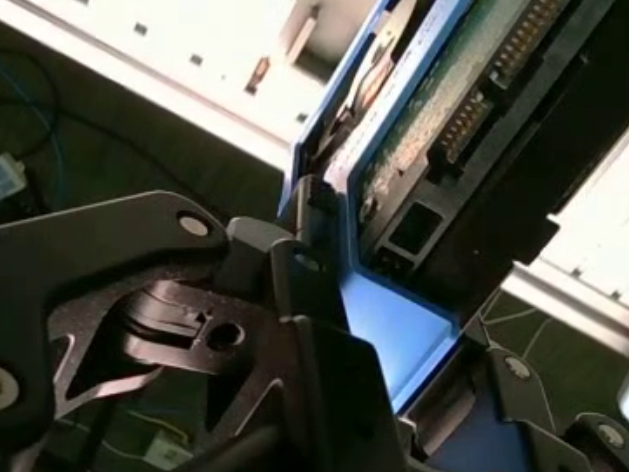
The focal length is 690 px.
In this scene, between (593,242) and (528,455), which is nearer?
(528,455)

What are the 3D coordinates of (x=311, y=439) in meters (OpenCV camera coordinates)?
(0.000, 0.023, 0.077)

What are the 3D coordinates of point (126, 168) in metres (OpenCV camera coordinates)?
(-0.377, -0.134, 1.399)

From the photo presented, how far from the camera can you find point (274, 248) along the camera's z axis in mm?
118

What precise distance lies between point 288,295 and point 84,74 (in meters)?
1.329

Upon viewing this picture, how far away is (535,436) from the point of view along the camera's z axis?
100 millimetres

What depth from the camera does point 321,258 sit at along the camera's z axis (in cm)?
12.1

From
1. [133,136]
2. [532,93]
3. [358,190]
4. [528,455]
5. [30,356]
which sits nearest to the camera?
[30,356]

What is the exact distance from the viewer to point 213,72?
0.471m

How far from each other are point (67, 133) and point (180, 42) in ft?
3.265

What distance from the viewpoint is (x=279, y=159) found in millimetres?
495

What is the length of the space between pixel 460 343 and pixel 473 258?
0.056 ft

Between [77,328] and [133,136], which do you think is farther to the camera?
[133,136]

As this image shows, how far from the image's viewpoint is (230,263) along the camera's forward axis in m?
0.116

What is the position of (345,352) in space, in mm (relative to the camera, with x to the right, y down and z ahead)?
(4, 16, 94)

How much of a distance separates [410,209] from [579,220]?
1.365 ft

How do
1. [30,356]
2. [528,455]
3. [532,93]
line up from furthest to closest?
[532,93]
[528,455]
[30,356]

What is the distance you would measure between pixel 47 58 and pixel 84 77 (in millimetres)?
72

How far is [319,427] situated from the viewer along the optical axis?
0.257 feet

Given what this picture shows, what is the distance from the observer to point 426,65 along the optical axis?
0.152 m

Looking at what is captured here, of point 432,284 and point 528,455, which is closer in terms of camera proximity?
point 528,455

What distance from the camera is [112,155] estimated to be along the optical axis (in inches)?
54.69
